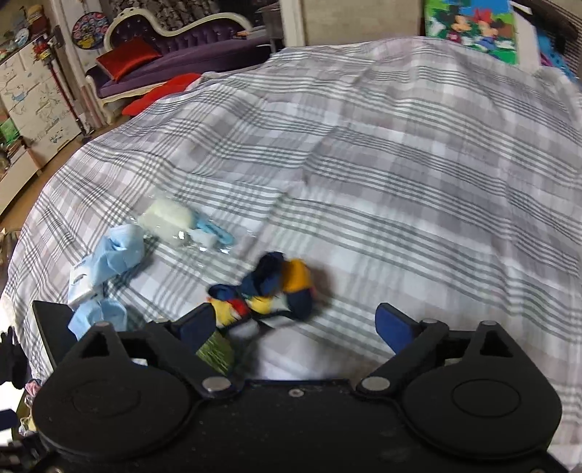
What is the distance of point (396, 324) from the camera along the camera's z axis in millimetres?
105

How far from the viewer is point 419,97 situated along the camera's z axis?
0.354 m

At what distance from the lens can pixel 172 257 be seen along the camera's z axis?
29.1cm

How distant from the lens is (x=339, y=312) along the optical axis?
0.725 ft

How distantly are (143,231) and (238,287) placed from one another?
0.179m

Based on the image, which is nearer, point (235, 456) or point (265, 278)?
point (235, 456)

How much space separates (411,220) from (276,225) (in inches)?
5.67

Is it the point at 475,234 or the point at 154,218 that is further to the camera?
the point at 154,218

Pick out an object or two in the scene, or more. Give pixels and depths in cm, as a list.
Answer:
- sock (276, 287): 19.9 cm

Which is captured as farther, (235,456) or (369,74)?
(369,74)

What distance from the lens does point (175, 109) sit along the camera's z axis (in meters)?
0.486

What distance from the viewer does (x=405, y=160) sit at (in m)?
0.344

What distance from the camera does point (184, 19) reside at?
130.0cm

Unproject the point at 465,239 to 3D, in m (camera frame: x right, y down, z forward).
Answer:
(0.177, -0.001, 0.247)

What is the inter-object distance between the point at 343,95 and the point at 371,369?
15.68 inches

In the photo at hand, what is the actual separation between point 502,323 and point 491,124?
1.015 ft

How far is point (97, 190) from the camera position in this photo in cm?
37.7

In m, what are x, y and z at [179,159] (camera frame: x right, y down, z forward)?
(-0.184, -0.126, 0.380)
